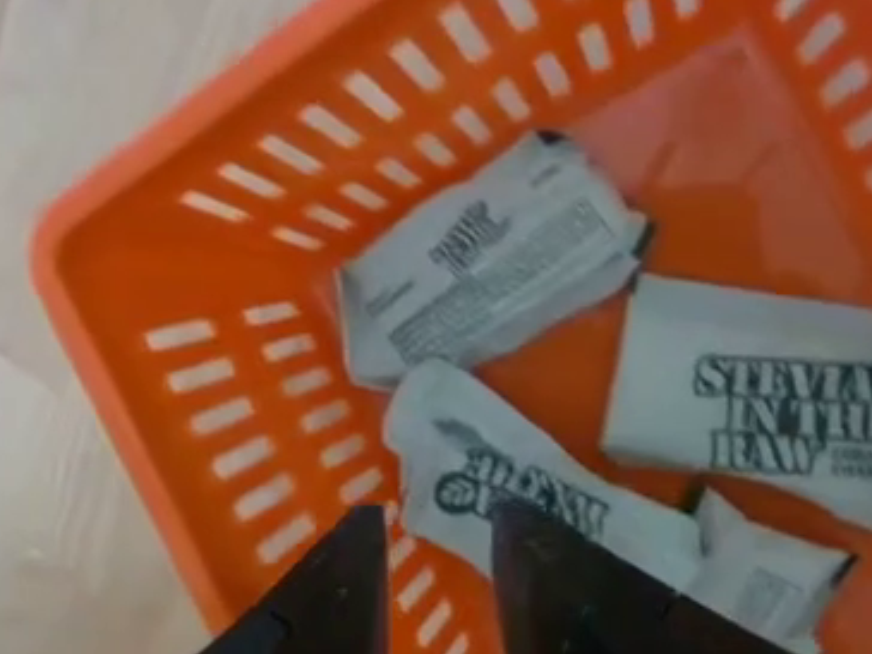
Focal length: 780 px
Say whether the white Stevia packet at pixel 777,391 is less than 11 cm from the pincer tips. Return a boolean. true
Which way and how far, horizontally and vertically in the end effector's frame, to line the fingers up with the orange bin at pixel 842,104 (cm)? The gripper should go 5.8 cm to the right and 5.6 cm up.
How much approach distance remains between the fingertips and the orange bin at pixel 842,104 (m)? About 0.019 m, forward only.
